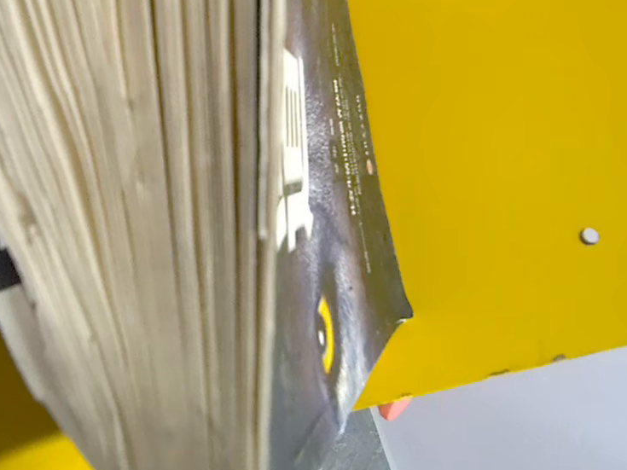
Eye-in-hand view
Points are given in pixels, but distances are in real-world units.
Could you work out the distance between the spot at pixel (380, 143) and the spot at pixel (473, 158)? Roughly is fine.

38 mm

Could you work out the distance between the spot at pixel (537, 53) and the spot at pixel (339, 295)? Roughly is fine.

126 mm

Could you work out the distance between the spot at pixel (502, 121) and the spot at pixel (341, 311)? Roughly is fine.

116 mm

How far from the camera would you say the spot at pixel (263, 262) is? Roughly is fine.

58 mm

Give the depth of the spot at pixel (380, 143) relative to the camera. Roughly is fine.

262 mm

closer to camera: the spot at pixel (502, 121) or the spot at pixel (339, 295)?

The spot at pixel (339, 295)

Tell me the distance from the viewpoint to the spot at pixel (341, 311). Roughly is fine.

159 mm

